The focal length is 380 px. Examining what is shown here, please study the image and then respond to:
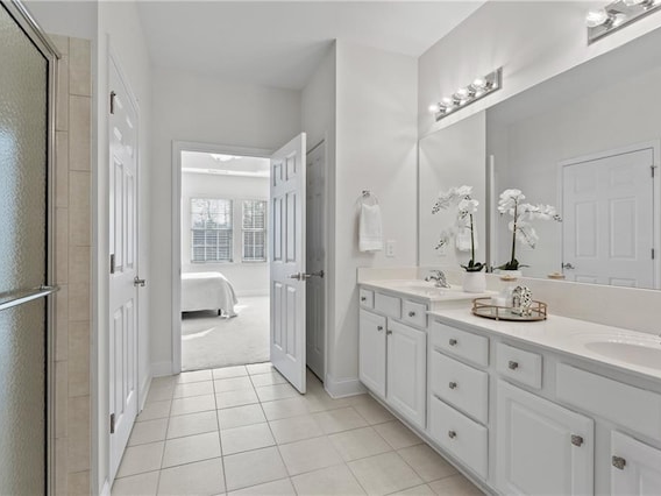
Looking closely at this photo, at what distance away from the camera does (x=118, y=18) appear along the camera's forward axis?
1992mm

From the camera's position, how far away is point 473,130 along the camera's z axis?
2562 mm

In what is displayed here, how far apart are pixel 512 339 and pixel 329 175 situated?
1.93 meters

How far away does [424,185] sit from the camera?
3.06 metres

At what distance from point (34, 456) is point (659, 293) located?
2.53 meters

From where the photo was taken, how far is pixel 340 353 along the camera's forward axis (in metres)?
2.93

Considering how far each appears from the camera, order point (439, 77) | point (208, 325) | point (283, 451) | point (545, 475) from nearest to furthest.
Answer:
point (545, 475), point (283, 451), point (439, 77), point (208, 325)

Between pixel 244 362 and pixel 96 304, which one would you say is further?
pixel 244 362

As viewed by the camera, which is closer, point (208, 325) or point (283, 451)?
point (283, 451)

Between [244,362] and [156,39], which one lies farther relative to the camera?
[244,362]

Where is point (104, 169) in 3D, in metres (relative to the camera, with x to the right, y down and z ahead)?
(-1.01, -0.35, 1.72)

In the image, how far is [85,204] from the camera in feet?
5.31

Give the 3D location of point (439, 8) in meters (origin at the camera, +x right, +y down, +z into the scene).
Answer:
(0.74, -1.62, 2.52)

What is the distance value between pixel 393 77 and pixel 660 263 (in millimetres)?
2336

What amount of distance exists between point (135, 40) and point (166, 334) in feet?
7.71

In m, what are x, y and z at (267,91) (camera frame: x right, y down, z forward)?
(-0.62, -1.56, 3.78)

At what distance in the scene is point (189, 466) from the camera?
2050 mm

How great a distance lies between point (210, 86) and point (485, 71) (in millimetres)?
2482

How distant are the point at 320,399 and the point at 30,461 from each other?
181 cm

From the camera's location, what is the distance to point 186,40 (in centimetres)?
297

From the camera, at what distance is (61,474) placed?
1.59 m

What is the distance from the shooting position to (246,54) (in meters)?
3.17

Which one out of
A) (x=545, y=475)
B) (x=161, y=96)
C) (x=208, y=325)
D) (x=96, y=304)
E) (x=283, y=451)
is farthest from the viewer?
(x=208, y=325)
